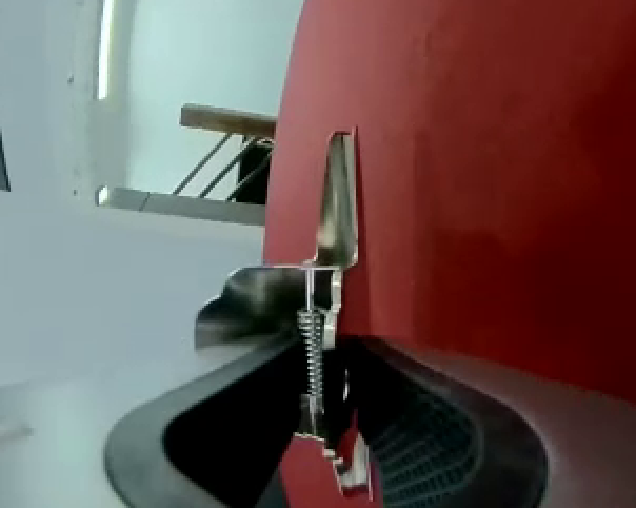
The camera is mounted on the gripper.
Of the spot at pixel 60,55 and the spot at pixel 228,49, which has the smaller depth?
The spot at pixel 60,55
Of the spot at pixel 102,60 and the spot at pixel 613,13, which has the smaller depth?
The spot at pixel 613,13
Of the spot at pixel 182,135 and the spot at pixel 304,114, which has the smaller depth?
The spot at pixel 304,114
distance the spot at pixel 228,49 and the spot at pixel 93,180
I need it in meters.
Around 2.29 m
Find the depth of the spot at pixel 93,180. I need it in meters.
Around 3.41 m
